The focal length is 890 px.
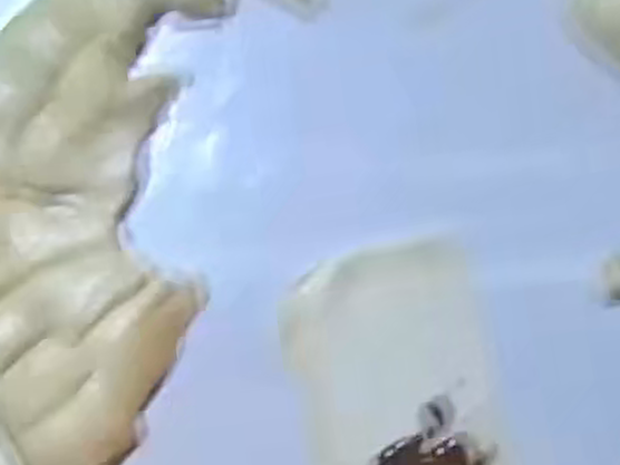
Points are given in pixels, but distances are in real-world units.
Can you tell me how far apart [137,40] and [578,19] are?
19.1 centimetres

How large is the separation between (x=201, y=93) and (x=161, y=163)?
0.037 meters

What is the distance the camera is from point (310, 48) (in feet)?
1.376

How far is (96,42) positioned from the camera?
0.400 metres

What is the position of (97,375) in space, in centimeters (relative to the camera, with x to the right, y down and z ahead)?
(-9.2, 6.2, 37.6)

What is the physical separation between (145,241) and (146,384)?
65 millimetres

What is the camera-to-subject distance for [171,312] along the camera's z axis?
0.394 m

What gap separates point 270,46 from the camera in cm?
41.7

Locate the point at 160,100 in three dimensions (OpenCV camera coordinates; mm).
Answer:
(-69, -60, 406)

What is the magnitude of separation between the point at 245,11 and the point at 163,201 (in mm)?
94

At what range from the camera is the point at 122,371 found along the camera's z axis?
1.250 ft

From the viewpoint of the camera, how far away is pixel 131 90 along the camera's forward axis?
1.323 ft

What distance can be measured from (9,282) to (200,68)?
131mm

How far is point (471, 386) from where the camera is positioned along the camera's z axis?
39.5 cm

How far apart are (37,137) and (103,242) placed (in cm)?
5.7

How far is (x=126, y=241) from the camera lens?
396mm

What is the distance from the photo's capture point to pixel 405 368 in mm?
392

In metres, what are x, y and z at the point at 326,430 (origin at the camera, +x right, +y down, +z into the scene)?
(0.007, 0.086, 0.386)
